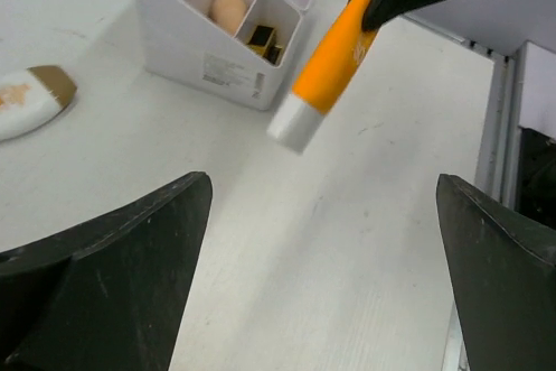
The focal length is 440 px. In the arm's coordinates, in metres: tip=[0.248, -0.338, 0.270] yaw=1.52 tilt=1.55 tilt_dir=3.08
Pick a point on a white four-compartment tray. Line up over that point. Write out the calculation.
White four-compartment tray: pixel (239, 73)
Spot straight below the gripper: (246, 348)
Error right in the image ≈ -0.043 m
Error up in the image ≈ 0.239 m
Image right, in the arm's axes = (cos(yaw), sin(yaw)) = (cos(1.52), sin(1.52)) = (0.051, 0.999)
Image up, in the arm's axes = (-sin(yaw), cos(yaw)) = (-0.999, 0.051)
Move = error right × image right + error up × image up = -0.043 × (0.051, 0.999) + 0.239 × (-0.999, 0.051) = (-0.241, -0.031) m
Goal = tip + move = (0.248, -0.338) + (-0.241, -0.031) = (0.007, -0.369) m
Distance to move = √((-0.241)² + (-0.031)²) = 0.243 m
Lined up before moving (within 0.02 m)? 0.243 ≥ 0.02, so no
